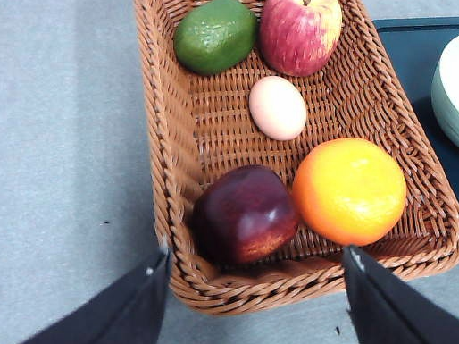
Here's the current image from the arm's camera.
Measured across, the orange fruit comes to 7 centimetres.
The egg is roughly 5 centimetres across.
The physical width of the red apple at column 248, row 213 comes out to 7 centimetres.
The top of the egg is 5 centimetres above the table.
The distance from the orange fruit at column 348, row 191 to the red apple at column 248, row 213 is 7 centimetres.
